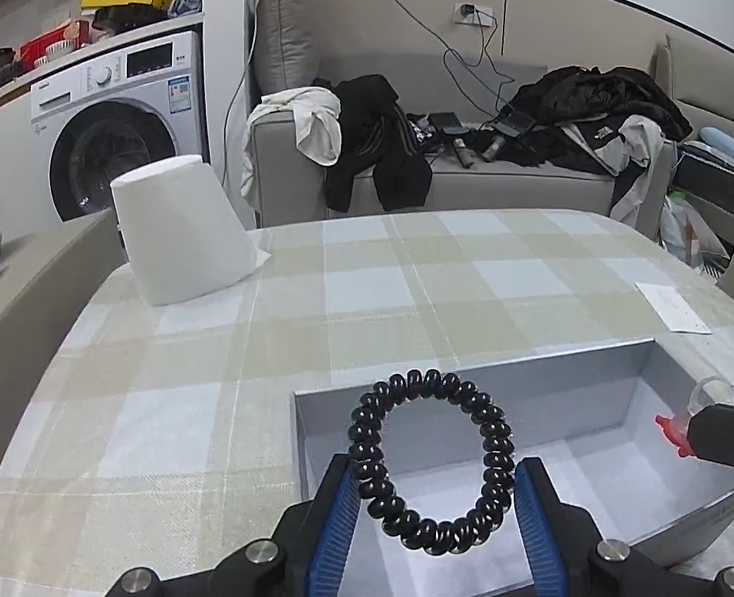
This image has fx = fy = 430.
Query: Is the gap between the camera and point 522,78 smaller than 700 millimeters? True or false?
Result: False
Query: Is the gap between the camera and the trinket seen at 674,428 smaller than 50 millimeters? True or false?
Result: False
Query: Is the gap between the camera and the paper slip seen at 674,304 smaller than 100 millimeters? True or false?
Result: False
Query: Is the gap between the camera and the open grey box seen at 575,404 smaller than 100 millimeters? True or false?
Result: False
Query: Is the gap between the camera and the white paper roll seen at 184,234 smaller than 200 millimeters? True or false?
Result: False
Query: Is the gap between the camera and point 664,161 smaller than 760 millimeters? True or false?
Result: False
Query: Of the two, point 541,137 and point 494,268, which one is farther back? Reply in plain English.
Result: For point 541,137 versus point 494,268, the deeper object is point 541,137.
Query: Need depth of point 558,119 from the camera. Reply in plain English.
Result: The depth of point 558,119 is 1268 millimeters.
